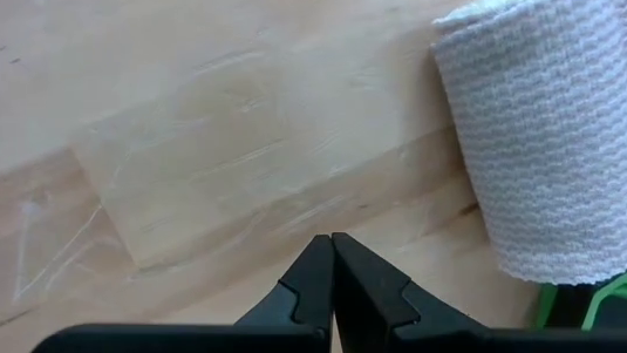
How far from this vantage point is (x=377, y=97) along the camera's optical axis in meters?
0.123

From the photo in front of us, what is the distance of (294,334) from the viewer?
0.034 metres

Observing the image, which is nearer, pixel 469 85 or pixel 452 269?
pixel 469 85

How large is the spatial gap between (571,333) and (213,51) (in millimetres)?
105

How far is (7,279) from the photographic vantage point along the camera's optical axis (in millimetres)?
110

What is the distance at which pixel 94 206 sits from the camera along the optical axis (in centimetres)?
11.1

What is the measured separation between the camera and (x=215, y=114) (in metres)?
0.113

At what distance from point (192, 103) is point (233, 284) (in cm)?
6.0

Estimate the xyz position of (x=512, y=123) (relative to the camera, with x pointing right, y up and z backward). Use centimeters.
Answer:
(5.7, 1.5, -11.1)

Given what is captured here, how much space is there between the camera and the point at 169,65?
0.355 ft

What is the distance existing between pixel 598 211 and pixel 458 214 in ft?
0.128

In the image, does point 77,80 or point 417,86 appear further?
point 417,86

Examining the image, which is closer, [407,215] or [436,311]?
[436,311]

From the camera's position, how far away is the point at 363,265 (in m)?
0.082

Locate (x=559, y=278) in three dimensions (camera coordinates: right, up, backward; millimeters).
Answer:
(75, -31, -118)

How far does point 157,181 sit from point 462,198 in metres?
0.102

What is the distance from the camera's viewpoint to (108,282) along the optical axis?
0.380 feet
